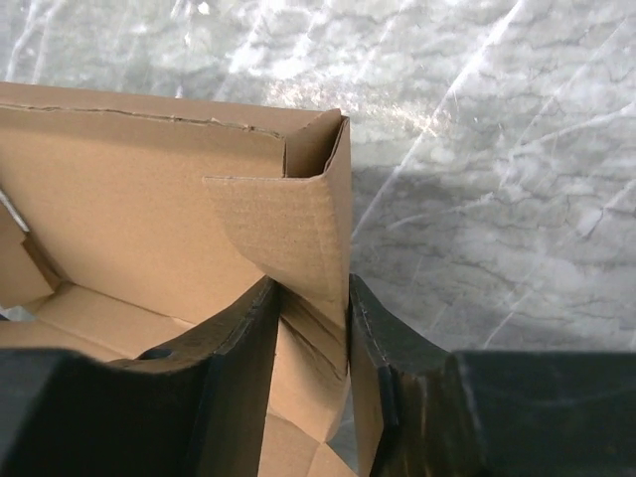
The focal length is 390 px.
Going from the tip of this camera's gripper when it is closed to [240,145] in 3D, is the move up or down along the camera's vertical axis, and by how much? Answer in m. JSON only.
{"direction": "up", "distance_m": 0.047}

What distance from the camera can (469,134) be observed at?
6.36 inches

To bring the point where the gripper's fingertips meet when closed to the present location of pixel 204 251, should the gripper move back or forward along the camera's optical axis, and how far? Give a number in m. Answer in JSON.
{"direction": "forward", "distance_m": 0.020}

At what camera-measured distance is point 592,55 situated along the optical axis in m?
0.141

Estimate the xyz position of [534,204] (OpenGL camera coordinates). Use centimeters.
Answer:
(8.3, 1.3, -15.4)

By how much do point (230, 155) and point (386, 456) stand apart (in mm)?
98

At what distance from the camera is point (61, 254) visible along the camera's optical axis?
0.222m

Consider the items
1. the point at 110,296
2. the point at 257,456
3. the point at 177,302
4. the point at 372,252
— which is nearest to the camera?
the point at 257,456

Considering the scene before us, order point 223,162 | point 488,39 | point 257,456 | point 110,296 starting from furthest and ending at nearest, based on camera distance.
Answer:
point 110,296
point 488,39
point 223,162
point 257,456

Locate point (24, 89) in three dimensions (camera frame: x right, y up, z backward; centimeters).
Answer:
(-13.0, 6.3, -16.8)

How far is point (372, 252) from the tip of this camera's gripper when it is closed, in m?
0.046

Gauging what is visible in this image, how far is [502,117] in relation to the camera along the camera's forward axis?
0.156 metres

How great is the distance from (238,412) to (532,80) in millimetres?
154

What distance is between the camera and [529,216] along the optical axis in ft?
0.510

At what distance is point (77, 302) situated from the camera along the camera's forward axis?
0.234 metres

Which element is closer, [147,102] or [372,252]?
[147,102]

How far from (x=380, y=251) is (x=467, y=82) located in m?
0.081

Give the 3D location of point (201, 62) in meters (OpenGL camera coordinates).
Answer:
(-0.069, 0.096, -0.214)

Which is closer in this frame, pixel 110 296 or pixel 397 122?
pixel 397 122

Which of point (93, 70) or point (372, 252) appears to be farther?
point (93, 70)

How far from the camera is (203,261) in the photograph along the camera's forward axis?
0.570ft

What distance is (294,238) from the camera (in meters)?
0.109

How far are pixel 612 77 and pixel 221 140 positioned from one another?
0.461 feet

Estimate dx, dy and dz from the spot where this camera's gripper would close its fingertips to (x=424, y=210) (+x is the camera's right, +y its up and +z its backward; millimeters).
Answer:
(49, 30, -23)

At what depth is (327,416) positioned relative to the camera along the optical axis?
0.159m

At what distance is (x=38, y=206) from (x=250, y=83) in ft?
0.417

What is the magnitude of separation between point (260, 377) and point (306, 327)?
1.21 inches
